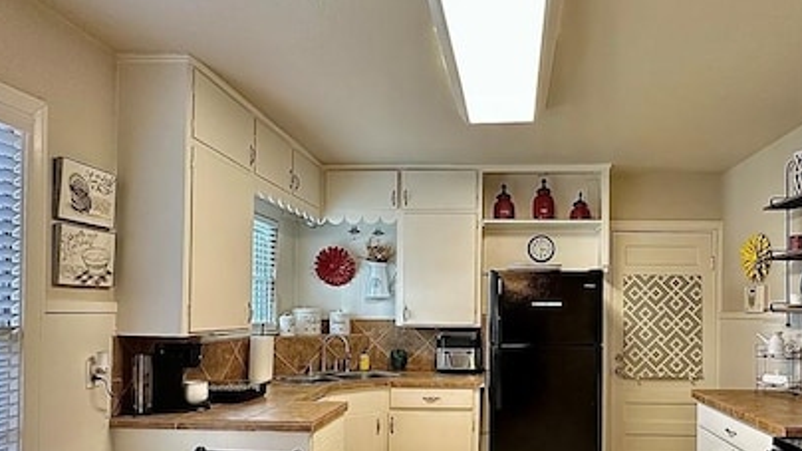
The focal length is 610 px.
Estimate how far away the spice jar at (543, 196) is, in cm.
460.2
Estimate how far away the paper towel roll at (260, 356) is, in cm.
344.9
